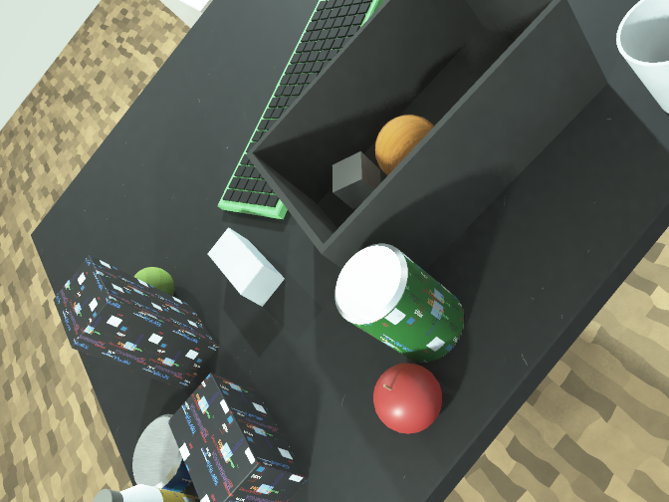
- depth from camera for the block at (245, 267)
In m, please. Leave out the unit.
= 0.770
- I'd like to know which is nearer the camera: the box at (234, 445) or the can at (399, 304).
= can
- Out of point (212, 257) and point (489, 87), which is closer in?
= point (489, 87)
- what depth is point (331, 329) at
In m, please. Leave out the unit.
= 0.699
- Report the depth value at point (318, 96). In m, please. Leave out the unit.
= 0.715
- Between the can at (399, 304) and the block at (245, 267), what's the distance in m? Leave out the unit.
= 0.292
- If you stretched a string from the box at (234, 445) straight to point (448, 131), how long would it be in m? Leave out the unit.
= 0.347
